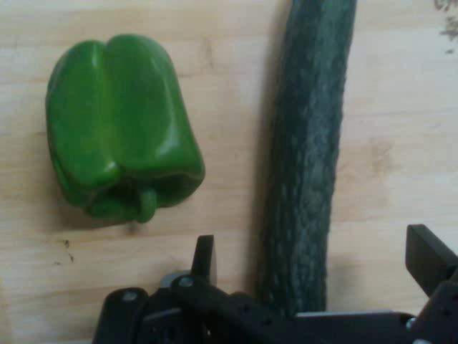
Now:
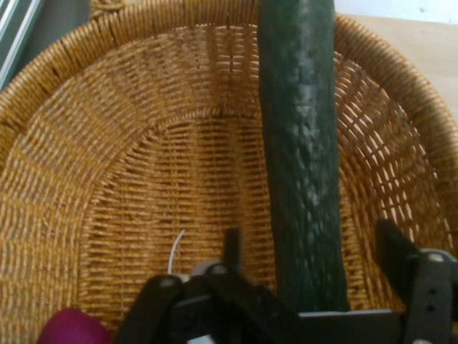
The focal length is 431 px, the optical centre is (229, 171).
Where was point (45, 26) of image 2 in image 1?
out of view
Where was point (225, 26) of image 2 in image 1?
out of view
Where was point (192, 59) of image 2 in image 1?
out of view
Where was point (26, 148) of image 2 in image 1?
out of view
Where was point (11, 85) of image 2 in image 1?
out of view
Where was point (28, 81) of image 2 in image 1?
out of view
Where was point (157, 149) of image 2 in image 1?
out of view
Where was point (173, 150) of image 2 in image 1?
out of view
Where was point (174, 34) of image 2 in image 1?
out of view
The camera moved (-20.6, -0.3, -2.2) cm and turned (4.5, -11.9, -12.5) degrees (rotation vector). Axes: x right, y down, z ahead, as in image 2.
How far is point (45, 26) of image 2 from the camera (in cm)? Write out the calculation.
Match in image 1: out of view, so can't triangulate
Estimated depth ≈ 47.4 cm
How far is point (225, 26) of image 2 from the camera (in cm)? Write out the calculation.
Match in image 1: out of view, so can't triangulate
Estimated depth ≈ 27.4 cm
